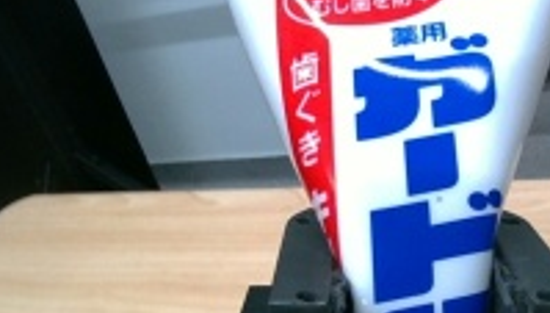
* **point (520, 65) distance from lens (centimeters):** 8.0
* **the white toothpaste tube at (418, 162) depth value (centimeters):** 8.0
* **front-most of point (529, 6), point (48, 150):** point (529, 6)
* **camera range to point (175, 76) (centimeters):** 163.3
